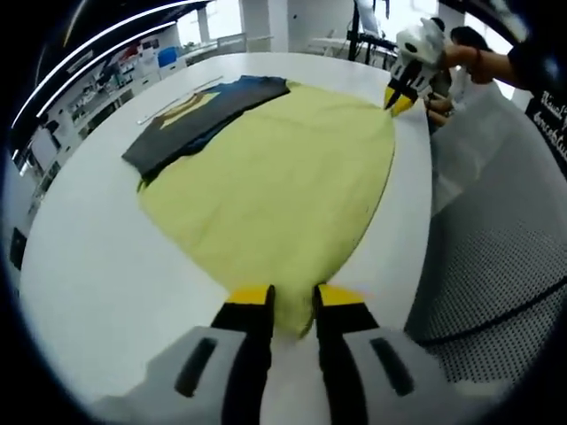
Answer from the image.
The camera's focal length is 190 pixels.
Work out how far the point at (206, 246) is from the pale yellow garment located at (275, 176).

9.4 centimeters.

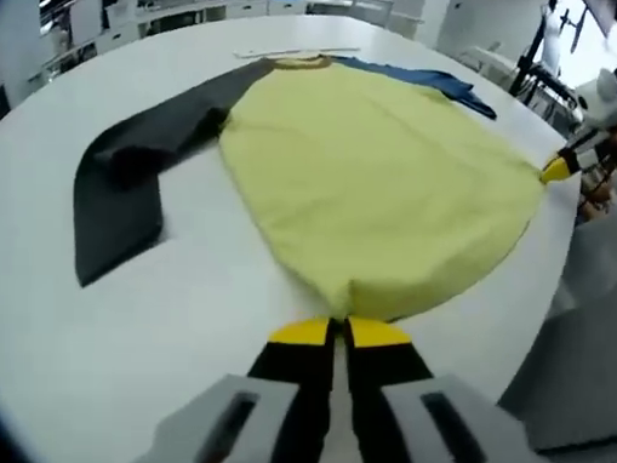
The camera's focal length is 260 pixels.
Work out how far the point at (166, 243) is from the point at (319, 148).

15.7 centimeters.

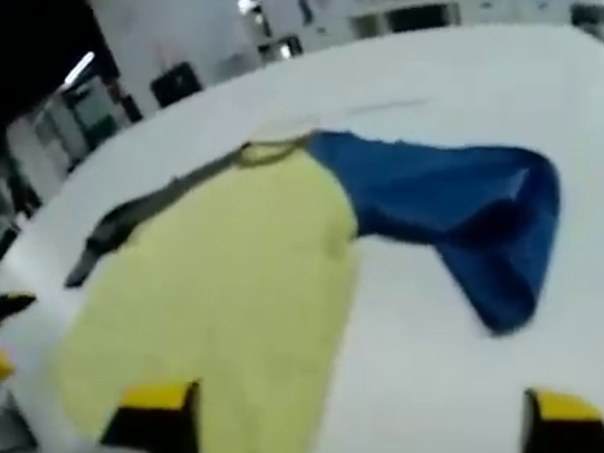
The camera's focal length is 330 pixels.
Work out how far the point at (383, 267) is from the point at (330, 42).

233.5 centimeters.

